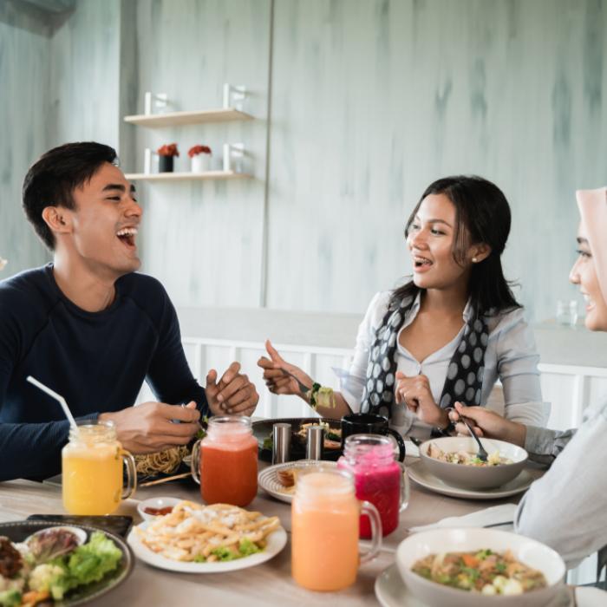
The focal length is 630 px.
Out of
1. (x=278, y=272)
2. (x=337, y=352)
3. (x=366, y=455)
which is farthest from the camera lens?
(x=278, y=272)

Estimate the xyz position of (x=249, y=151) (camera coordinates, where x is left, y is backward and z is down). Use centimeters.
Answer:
(41, -474, -115)

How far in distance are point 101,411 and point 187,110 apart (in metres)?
3.61

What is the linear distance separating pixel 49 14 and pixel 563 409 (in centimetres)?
487

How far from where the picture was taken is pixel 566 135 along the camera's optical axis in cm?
403

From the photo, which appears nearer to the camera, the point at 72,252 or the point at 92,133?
the point at 72,252

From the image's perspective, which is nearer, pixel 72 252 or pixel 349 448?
pixel 349 448

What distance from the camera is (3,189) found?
15.8 feet

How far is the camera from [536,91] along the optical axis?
4082mm

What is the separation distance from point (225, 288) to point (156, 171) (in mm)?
1050

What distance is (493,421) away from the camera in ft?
4.85

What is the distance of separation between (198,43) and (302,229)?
65.3 inches

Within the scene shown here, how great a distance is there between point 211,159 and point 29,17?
1.86 meters

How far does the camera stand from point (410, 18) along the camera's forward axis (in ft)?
14.2

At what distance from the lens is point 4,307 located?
1556 millimetres

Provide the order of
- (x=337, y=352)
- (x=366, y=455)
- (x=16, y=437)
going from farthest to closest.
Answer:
(x=337, y=352)
(x=16, y=437)
(x=366, y=455)

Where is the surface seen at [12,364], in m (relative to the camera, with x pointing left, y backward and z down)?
(0.72, -1.56, 0.15)

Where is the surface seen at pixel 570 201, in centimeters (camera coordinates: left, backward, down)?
(-171, -404, -65)

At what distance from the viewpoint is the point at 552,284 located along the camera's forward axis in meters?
4.12

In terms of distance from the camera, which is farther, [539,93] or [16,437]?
[539,93]

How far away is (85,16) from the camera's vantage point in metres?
5.00

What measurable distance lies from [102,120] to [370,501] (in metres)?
4.67

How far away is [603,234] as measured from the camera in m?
1.19
